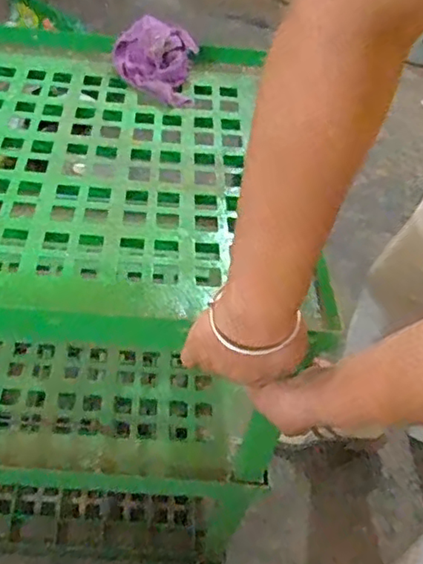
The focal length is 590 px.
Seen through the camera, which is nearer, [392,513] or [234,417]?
[234,417]

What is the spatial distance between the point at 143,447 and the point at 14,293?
13.73 inches

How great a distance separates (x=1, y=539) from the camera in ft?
3.205

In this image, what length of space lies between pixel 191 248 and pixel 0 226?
19.6 centimetres

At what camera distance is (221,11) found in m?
2.141

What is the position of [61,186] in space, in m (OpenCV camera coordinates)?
(-0.167, -0.107, 0.633)

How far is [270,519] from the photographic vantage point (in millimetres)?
1098

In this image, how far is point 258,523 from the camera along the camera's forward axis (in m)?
1.092

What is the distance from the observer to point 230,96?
78.2 centimetres

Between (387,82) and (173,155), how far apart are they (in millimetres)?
400

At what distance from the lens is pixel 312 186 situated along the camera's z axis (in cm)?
35.6

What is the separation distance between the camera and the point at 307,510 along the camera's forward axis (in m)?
1.116

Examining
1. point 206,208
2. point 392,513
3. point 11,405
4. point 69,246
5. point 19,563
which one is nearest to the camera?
point 69,246

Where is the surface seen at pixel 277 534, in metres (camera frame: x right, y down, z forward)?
(0.113, 0.438, 1.085)

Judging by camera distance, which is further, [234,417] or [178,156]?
[234,417]

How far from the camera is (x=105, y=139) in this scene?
2.278ft

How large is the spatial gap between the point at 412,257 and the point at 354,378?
1.039 ft

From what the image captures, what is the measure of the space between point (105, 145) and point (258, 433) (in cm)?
42.2

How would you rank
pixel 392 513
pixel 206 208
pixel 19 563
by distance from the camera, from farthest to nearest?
1. pixel 392 513
2. pixel 19 563
3. pixel 206 208

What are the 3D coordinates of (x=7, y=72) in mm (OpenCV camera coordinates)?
(-275, -283, 751)

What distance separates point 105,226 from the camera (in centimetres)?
60.2

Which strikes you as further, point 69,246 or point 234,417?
point 234,417

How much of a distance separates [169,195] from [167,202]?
1.1 cm
